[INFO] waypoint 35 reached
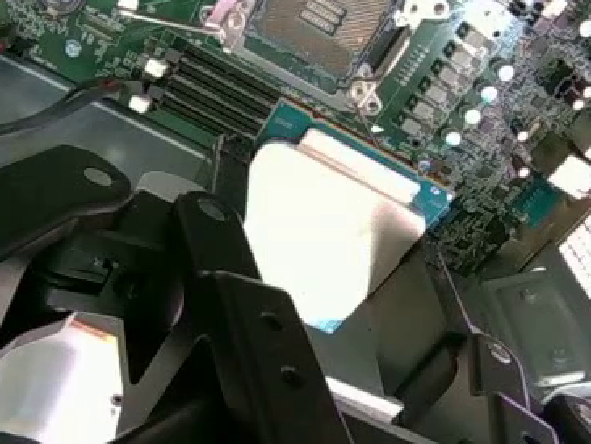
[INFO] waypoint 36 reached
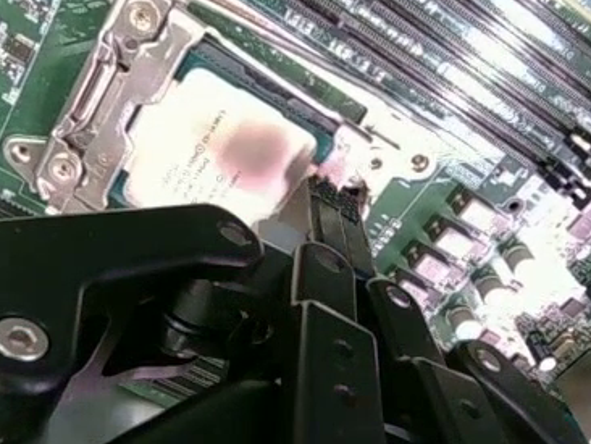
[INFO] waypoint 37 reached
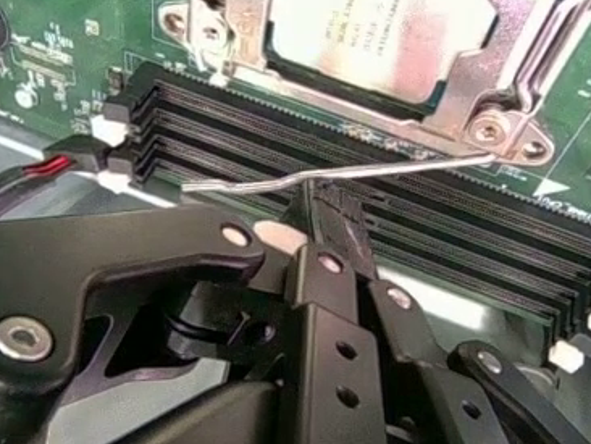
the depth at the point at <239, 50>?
15.7 cm
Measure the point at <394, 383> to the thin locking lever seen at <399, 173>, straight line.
7.7 cm
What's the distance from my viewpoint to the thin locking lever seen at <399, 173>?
17.3 cm
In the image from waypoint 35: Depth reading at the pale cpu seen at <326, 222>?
14.9 cm
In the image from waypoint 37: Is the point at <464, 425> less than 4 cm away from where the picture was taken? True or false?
false
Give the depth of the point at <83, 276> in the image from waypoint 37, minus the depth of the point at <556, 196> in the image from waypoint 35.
-27.1 cm
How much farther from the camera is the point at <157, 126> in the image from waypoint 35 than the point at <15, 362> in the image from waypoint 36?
27.4 cm
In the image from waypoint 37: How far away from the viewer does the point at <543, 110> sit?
14.9 cm
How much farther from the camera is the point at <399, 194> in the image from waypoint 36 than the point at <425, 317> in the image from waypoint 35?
4.6 cm
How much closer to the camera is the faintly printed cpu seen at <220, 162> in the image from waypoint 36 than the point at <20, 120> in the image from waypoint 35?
8.6 cm
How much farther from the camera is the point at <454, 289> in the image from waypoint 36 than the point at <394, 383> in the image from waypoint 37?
9.1 cm
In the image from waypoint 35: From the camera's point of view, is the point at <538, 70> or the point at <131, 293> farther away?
the point at <538, 70>
